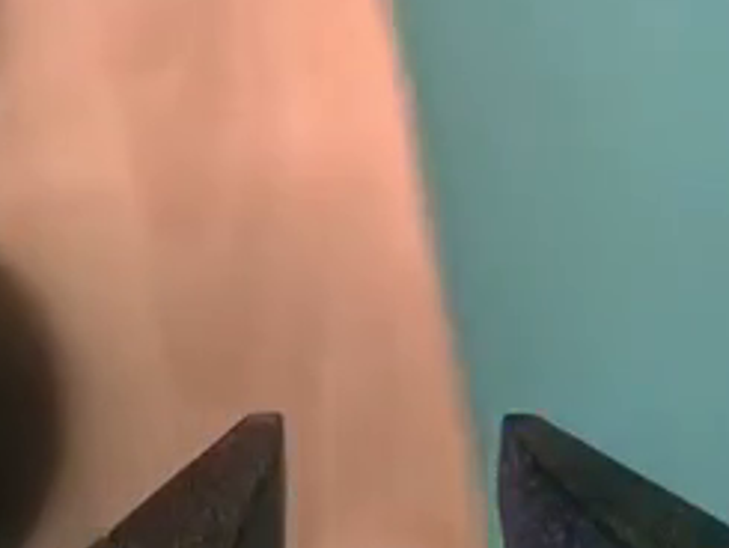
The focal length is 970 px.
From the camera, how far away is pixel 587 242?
0.906 feet

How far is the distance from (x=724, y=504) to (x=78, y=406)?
0.179m

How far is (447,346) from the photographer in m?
0.236

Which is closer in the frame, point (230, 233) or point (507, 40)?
point (230, 233)

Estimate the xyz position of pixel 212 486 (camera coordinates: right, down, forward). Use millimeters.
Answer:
(-13, 19, 83)

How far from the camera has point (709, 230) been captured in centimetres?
27.4

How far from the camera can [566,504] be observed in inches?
3.31

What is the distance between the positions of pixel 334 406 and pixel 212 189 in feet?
0.201

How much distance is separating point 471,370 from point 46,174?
0.420ft

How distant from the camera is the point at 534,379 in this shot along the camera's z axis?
0.908 ft

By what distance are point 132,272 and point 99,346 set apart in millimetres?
21

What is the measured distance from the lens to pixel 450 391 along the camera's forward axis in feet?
0.775

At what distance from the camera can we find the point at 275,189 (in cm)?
23.6

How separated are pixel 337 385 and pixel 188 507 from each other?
158mm

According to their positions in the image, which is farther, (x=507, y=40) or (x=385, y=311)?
(x=507, y=40)

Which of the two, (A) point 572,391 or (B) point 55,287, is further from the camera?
(A) point 572,391

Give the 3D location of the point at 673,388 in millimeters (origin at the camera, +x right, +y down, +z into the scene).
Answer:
(86, 32, 276)

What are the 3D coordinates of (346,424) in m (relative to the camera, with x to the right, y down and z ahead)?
(-0.005, 0.037, 0.236)

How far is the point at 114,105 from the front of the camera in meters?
0.238

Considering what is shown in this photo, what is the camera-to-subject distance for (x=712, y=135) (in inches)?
10.80

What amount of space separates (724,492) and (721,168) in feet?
0.298
